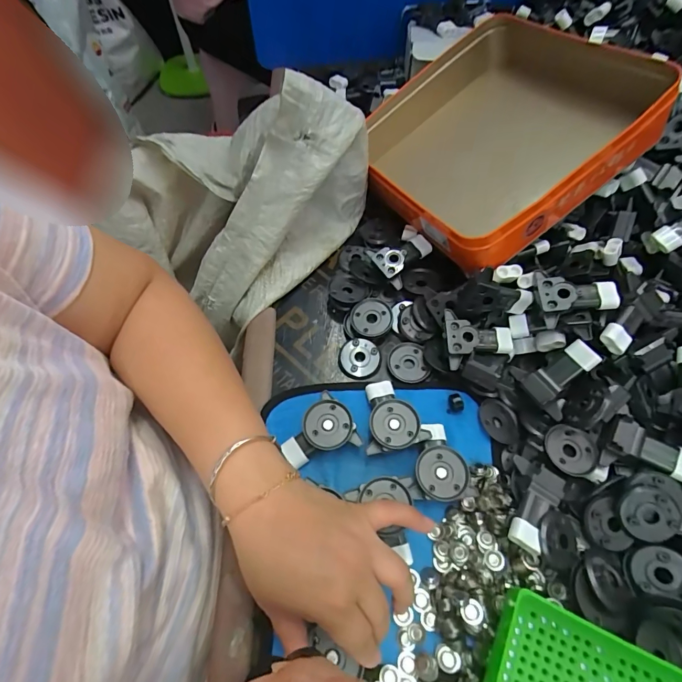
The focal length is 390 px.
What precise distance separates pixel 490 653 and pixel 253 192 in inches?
17.01

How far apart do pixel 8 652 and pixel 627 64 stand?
60.5 centimetres

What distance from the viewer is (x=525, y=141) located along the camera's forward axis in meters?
0.517

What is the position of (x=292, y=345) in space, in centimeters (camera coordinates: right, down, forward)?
(-5.0, 0.5, 40.6)

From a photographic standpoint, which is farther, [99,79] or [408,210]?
[99,79]

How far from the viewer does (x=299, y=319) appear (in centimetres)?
42.2

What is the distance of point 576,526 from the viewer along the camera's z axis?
32.0 cm

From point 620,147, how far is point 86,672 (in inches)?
20.82

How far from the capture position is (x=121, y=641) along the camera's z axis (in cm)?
22.2

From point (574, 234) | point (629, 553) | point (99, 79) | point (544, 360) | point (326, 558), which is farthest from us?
point (99, 79)

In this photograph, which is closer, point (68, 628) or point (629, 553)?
point (68, 628)

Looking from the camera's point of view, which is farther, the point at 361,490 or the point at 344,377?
the point at 344,377

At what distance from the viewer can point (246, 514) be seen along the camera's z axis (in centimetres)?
24.5

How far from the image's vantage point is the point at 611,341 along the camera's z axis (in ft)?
1.122

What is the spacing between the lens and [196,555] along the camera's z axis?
0.291m

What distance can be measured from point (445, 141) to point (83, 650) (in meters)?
0.637

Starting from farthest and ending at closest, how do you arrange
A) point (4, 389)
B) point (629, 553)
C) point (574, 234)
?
1. point (574, 234)
2. point (629, 553)
3. point (4, 389)

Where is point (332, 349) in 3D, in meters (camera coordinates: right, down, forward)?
(-0.008, 0.009, 0.403)

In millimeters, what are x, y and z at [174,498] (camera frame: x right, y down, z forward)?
(-125, 118, 294)

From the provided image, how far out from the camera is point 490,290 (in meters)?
0.350

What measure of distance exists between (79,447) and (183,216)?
0.556 meters

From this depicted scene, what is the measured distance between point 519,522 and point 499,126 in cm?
49.2

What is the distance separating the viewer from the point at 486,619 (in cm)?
28.0
